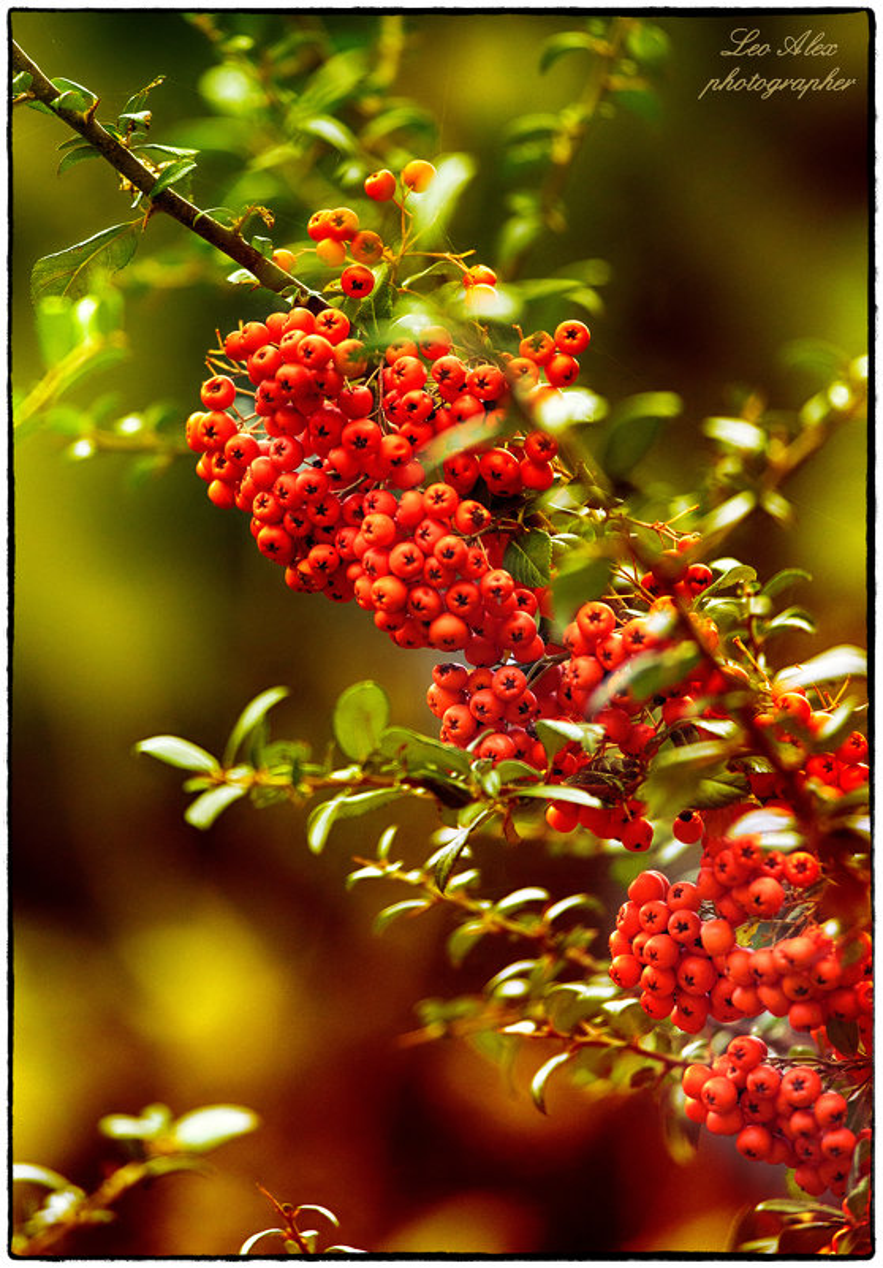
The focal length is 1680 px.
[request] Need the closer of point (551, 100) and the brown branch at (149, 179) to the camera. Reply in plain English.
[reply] Should be the brown branch at (149, 179).
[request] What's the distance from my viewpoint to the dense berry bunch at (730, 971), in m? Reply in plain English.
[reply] Maybe 0.309 meters.
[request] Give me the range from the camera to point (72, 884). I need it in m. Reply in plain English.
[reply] 0.385 meters from the camera.
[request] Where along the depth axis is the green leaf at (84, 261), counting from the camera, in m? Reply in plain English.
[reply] Roughly 0.325 meters from the viewpoint.
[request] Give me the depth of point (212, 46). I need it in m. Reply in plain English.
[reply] 0.378 meters, roughly.
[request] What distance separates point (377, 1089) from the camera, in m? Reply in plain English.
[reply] Looks like 0.384 meters.
